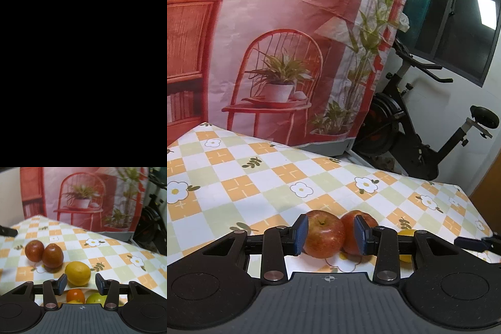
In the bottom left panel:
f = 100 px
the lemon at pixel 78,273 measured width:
6.0 cm
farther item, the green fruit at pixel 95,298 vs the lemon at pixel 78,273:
the lemon
